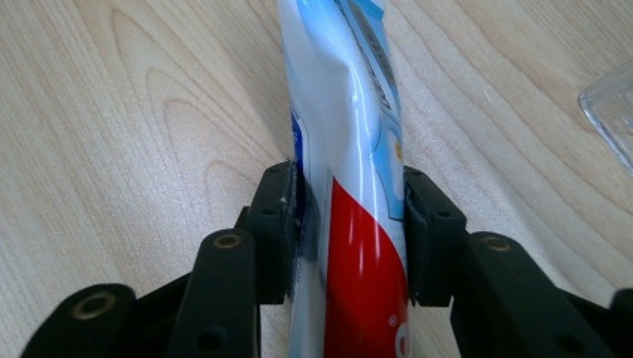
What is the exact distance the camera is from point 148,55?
4.85 inches

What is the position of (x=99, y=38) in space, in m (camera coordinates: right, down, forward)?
(-0.084, -0.055, 0.125)

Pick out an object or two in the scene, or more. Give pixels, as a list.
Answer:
- toothpaste tube (351, 185)

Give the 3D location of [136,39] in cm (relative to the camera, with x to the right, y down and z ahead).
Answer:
(-6.9, -5.4, 12.4)

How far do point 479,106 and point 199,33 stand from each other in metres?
0.108

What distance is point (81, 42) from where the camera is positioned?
0.125m

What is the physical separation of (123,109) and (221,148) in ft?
0.134

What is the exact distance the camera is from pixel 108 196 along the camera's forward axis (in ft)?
0.377

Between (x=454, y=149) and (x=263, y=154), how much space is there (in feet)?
0.222

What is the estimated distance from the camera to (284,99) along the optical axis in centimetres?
11.9

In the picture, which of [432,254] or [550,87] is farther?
[550,87]

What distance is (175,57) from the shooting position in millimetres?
123

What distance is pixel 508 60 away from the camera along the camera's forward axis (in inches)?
4.66

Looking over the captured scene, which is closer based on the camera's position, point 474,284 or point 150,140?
point 474,284

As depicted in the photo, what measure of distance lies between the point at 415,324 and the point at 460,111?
2.96 inches

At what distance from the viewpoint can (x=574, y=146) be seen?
113 millimetres

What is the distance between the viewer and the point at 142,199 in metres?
0.114
